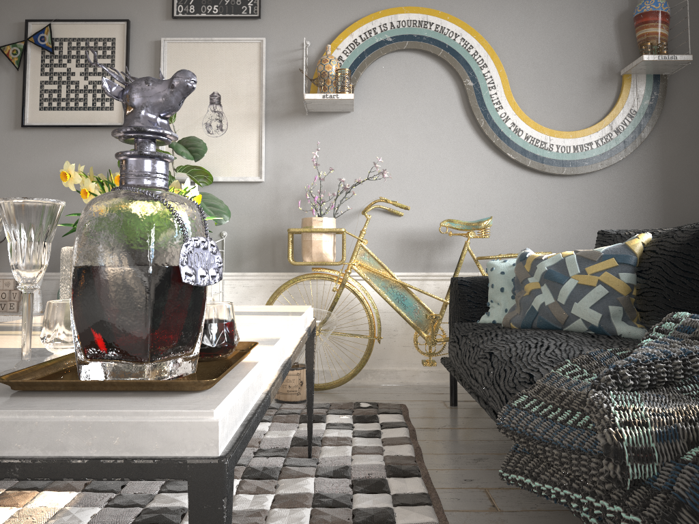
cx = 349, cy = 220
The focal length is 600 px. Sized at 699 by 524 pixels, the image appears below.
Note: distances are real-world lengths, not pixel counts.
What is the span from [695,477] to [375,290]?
2540mm

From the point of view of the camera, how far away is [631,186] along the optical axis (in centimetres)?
332

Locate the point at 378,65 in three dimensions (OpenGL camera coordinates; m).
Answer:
(0.16, 0.87, -3.37)

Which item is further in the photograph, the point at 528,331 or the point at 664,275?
the point at 528,331

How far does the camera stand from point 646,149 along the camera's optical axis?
10.9 feet

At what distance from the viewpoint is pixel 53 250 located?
330 cm

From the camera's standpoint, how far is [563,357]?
1603 millimetres

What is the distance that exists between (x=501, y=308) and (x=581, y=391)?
124 centimetres

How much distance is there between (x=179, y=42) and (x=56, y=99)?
0.75m

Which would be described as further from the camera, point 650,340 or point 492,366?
point 492,366

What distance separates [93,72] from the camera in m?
3.35

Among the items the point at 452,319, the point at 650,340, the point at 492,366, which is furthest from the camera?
the point at 452,319

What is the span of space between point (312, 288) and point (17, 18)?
225cm

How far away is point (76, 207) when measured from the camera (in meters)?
3.32

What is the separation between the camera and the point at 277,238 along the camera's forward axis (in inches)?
130

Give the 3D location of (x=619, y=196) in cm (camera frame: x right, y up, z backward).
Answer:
(148, 13, -331)

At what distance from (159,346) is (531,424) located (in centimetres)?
81

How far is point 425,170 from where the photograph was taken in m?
3.33

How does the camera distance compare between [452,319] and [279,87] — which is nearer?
[452,319]

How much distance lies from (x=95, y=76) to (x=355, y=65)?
56.7 inches

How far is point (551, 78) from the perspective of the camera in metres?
3.36

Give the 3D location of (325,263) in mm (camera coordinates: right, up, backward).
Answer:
(-122, -213, -3039)

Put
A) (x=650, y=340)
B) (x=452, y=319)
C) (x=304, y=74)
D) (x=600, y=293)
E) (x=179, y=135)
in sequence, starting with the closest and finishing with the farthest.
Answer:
(x=650, y=340), (x=600, y=293), (x=452, y=319), (x=304, y=74), (x=179, y=135)
